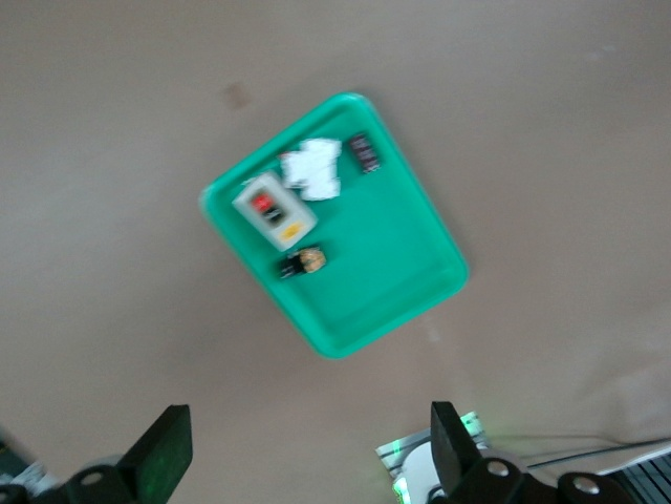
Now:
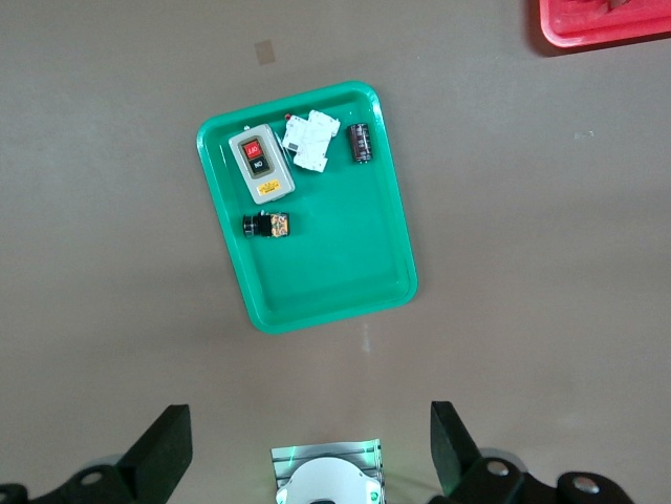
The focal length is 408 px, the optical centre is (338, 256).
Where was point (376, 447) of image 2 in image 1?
[474, 418]
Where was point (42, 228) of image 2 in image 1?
[102, 333]
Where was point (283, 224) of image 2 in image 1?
[315, 259]
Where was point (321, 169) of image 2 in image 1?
[334, 194]
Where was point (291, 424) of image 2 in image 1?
[388, 424]
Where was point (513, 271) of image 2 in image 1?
[560, 219]
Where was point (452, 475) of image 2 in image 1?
on the gripper
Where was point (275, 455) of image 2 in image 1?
[380, 452]
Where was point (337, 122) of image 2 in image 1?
[333, 142]
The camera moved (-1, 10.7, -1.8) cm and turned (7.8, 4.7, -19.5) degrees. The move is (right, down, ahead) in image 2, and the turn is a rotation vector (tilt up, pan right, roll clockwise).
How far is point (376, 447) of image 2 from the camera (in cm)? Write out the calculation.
Same point in image 1: (474, 418)
Lens distortion: small
With the camera's turn undone = (474, 418) rotated by (-7.8, -4.7, 19.5) degrees = (373, 515)
Parallax in y = 515 - 447 = 68 px
Pixels from centre = 515 - 256 = 259 px
Depth = (focal length * move down - pixels from centre * move ahead) / parallax = (408 * 10.7 - 259 * (-1.8)) / 68 = (4365.6 - (-466.2)) / 68 = 4831.8 / 68 = 71.1 cm
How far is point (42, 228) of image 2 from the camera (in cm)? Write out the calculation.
Same point in image 1: (102, 333)
Lens distortion: small
With the camera's turn undone = (102, 333) rotated by (-7.8, -4.7, 19.5) degrees = (26, 300)
Parallax in y = 300 - 228 = 72 px
Pixels from centre = 300 - 256 = 44 px
Depth = (focal length * move down - pixels from centre * move ahead) / parallax = (408 * 10.7 - 44 * (-1.8)) / 72 = (4365.6 - (-79.2)) / 72 = 4444.8 / 72 = 61.7 cm
